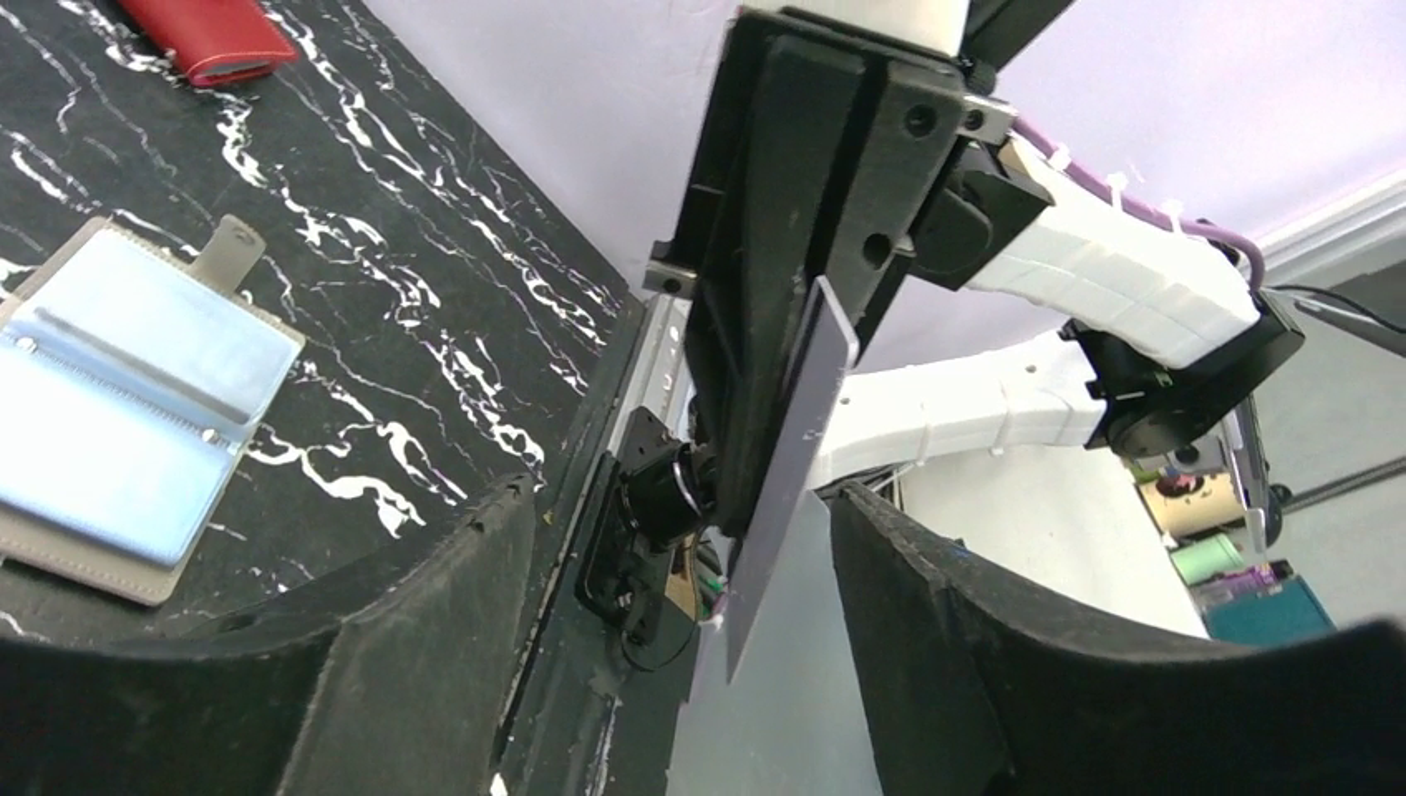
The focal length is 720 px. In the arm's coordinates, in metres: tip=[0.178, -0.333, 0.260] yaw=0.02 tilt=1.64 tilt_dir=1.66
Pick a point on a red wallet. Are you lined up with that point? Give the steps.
Red wallet: at (241, 48)
Going straight down, the gripper lands at: (177, 761)
Offset right in the picture ≈ -0.150 m (measured parallel to the ground, though from here the point appears right of the landing spot)
Offset up in the picture ≈ 0.351 m
Picture right, in the arm's axes = (cos(yaw), sin(yaw)) = (cos(0.02), sin(0.02)) = (1.000, 0.020)
Picture up, in the arm's axes = (-sin(yaw), cos(yaw)) = (-0.020, 1.000)
Move = offset right × picture right + offset up × picture up = -0.150 × (1.000, 0.020) + 0.351 × (-0.020, 1.000) = (-0.157, 0.348) m
New position = tip + move = (0.178, -0.333) + (-0.157, 0.348) = (0.021, 0.015) m
Length of the move = √((-0.157)² + 0.348²) = 0.382 m
Lined up (within 0.02 m)? 0.382 ≥ 0.02, so no
